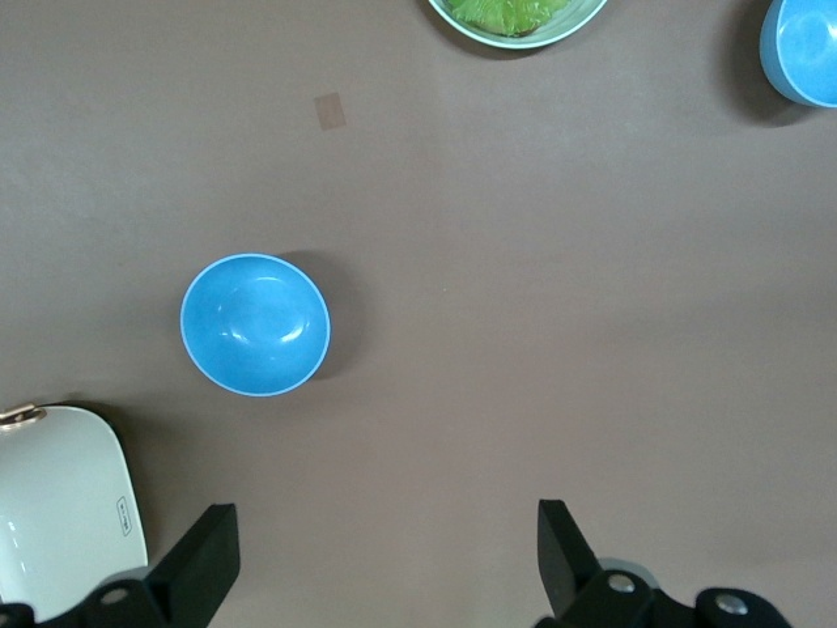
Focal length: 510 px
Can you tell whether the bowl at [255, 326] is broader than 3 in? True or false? True.
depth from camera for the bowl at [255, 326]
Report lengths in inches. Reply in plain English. Around 20 in.
